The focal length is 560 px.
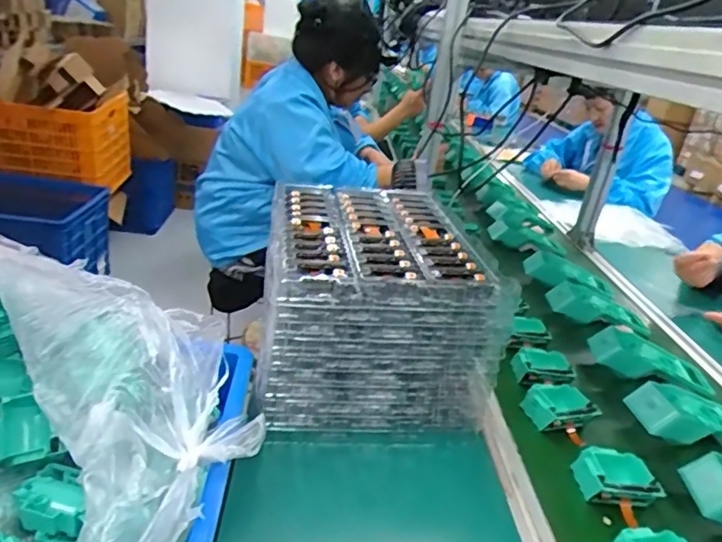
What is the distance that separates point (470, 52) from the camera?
129.5 cm

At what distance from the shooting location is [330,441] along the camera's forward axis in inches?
26.39

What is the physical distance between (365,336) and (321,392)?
0.088 m

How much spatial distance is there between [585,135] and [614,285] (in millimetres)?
1083

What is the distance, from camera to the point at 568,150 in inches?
90.93

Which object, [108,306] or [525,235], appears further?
[525,235]

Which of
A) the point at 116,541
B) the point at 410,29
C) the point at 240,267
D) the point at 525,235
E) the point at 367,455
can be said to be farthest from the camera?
the point at 410,29

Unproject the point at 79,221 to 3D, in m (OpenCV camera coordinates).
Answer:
(-1.061, -0.186, 2.114)

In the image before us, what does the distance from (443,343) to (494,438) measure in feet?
0.504

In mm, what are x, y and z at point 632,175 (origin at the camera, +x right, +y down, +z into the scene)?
(968, -339, 2000)

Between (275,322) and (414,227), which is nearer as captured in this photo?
(275,322)

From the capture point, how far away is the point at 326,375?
64.4 cm

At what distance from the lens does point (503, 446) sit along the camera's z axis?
69.3cm

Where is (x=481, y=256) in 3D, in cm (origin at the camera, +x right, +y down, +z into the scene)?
(15.6, -1.9, 72.6)

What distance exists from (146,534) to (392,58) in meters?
1.552

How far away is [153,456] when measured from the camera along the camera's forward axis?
0.547 meters

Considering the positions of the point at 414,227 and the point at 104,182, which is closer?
the point at 414,227

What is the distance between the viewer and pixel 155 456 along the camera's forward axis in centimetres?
54.7

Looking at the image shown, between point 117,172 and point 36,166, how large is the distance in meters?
0.314

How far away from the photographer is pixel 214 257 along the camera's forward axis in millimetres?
1645

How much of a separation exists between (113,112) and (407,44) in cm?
128.1

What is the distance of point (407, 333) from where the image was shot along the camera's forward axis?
0.634m

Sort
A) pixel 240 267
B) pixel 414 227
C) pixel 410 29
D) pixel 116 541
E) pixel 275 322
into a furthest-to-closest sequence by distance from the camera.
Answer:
pixel 410 29 → pixel 240 267 → pixel 414 227 → pixel 275 322 → pixel 116 541
